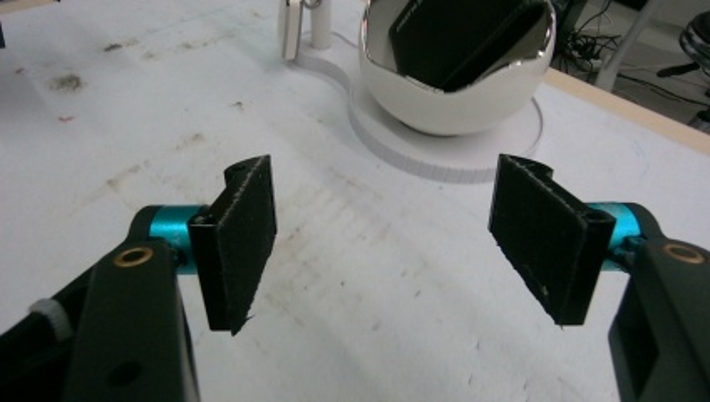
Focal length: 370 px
[request] How much further from the camera does the bowl at (x=456, y=101) appear to be than the surface at (x=82, y=292)? Report lengths in inches.
[reply] 6.3 inches.
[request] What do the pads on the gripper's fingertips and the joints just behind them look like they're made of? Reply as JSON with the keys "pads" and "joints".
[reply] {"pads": "black foam or rubber", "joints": "blue metal"}
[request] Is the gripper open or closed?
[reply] Open, holding nothing
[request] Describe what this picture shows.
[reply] A black two-fingered gripper reaches over a stained white table towards a shiny white bowl-shaped container with a dark object in it, standing on a white base.
